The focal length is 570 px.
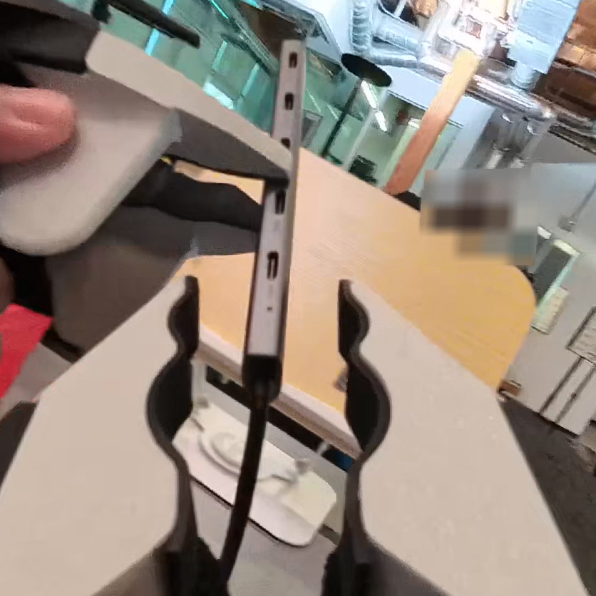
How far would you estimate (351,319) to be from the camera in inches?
4.89

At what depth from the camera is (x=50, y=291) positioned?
6.70 inches

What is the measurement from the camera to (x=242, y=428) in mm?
667

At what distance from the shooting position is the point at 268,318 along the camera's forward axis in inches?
5.23

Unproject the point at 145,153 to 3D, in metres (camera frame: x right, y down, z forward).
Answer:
(-0.037, -0.033, 0.138)

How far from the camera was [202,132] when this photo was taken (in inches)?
5.70

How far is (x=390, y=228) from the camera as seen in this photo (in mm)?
559

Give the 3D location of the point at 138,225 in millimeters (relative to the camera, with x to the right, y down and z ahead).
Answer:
(-50, -21, 177)

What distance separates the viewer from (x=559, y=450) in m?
0.085

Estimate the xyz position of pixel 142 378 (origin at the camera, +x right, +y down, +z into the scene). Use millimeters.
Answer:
(-27, 14, 96)

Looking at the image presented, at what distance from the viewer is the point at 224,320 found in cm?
51.5

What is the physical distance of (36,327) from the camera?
0.458m
